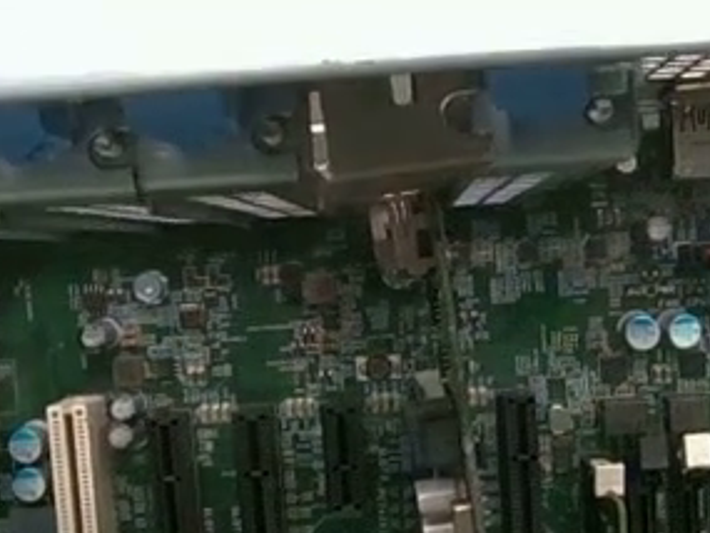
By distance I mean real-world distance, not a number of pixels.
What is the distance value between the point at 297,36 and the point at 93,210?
0.258ft

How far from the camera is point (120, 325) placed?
0.23 metres

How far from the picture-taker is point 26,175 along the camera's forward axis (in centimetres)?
12.5

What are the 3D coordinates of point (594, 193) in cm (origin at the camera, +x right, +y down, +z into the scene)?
(5.6, -1.7, 22.7)

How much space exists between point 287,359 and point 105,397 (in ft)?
0.14

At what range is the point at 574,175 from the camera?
0.14m

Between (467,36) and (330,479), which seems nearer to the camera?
(467,36)

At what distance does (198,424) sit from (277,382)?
0.070 feet

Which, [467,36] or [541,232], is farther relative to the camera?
[541,232]

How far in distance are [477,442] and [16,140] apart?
0.14 m

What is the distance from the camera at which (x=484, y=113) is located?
118 millimetres

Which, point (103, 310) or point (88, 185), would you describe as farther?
point (103, 310)

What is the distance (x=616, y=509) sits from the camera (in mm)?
209

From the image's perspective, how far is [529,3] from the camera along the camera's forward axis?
0.08 m

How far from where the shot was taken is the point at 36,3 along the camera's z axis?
3.24 inches

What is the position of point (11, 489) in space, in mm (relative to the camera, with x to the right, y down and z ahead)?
(-81, 53, 235)

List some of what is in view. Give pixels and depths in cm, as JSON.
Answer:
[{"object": "green motherboard", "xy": [671, 412], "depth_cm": 22.1}]

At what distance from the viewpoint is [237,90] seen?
11.8cm
